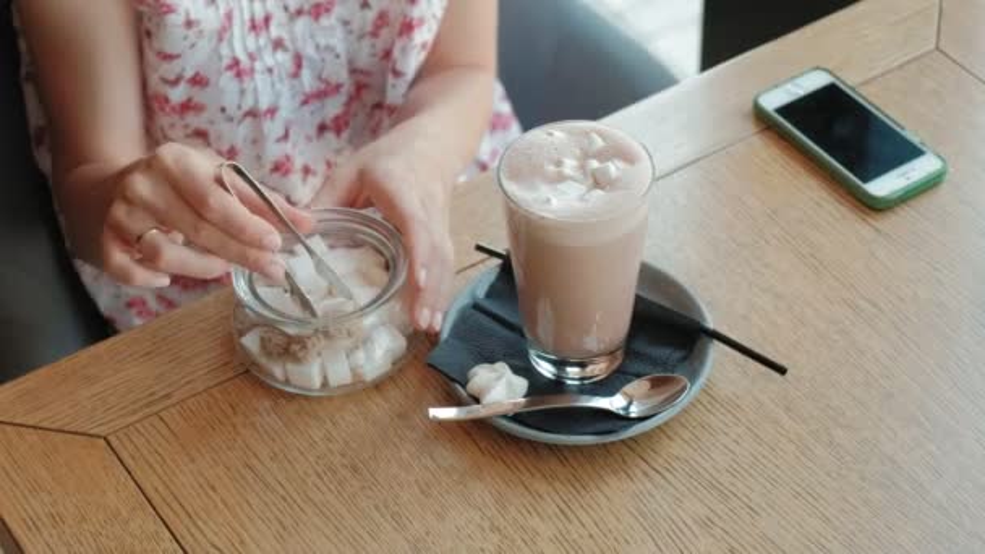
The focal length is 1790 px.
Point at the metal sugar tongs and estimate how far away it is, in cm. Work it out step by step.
Position in the image: (294, 230)
Opposite edges: (227, 161), (345, 298)
Size in pixels = √((345 - 227)² + (298 - 161)²) = 181 px
Real size ≈ 9.2 cm
Depth = focal length · real size / size in pixels = 1790 · 9.2 / 181 = 91.0 cm
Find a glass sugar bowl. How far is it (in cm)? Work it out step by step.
Position in the image: (339, 321)
Opposite edges: (264, 381), (397, 232)
Size in pixels = √((397 - 264)² + (381 - 232)²) = 200 px
Real size ≈ 10.0 cm
Depth = focal length · real size / size in pixels = 1790 · 10.0 / 200 = 89.5 cm
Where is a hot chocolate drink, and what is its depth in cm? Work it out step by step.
Position in the image: (577, 242)
Opposite edges: (577, 122), (577, 378)
Size in pixels = 378 - 122 = 256 px
Real size ≈ 12.0 cm
Depth = focal length · real size / size in pixels = 1790 · 12.0 / 256 = 83.9 cm
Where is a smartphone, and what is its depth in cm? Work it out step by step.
Position in the image: (851, 138)
Opposite edges: (771, 88), (930, 187)
Size in pixels = √((930 - 771)² + (187 - 88)²) = 187 px
Real size ≈ 10.3 cm
Depth = focal length · real size / size in pixels = 1790 · 10.3 / 187 = 98.6 cm
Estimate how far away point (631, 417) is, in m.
0.869
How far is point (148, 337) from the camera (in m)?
0.930
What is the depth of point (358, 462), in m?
0.868
